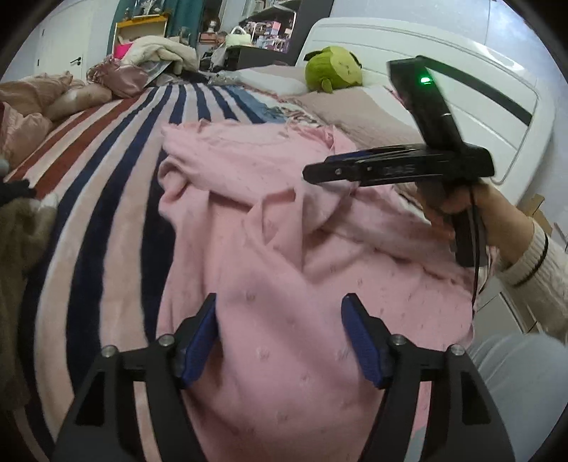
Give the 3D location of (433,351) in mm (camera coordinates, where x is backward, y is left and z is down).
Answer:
(-66, -64, 47)

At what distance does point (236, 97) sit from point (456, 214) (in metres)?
0.831

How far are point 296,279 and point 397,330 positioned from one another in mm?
97

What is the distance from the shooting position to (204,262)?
145 millimetres

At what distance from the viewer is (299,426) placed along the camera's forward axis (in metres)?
0.080

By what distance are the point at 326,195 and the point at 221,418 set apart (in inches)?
7.83

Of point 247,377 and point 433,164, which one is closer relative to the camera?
point 247,377

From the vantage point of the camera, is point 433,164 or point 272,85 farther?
point 272,85

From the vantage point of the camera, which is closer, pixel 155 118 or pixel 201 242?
pixel 201 242

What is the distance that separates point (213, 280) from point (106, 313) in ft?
0.284

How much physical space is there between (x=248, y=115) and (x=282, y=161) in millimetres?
336

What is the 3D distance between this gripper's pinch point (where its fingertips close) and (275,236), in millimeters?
45

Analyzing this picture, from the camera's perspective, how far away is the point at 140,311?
0.120 m

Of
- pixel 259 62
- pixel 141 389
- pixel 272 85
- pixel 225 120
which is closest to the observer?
pixel 141 389

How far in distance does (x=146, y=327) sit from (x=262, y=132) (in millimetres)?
399

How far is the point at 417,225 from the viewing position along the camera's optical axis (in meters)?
0.238

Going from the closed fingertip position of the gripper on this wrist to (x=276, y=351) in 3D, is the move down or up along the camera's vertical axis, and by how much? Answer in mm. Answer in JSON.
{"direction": "down", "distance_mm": 22}

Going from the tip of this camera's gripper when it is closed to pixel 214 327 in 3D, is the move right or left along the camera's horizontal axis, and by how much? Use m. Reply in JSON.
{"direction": "left", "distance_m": 0.034}

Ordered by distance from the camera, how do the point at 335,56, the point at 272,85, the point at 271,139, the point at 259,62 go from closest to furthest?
the point at 271,139
the point at 335,56
the point at 272,85
the point at 259,62

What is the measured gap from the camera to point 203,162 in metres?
0.229

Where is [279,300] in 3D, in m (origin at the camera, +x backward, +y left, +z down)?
(-0.114, 0.001, 0.033)

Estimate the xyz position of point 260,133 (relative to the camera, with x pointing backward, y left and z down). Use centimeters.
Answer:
(-39.4, 4.2, -20.9)

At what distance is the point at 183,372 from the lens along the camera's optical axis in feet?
0.199

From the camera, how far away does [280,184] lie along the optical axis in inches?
9.45

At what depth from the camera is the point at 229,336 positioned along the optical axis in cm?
10.2

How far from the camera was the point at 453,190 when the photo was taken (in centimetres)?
14.2

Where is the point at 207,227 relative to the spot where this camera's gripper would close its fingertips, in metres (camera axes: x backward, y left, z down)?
(-0.043, 0.062, -0.045)
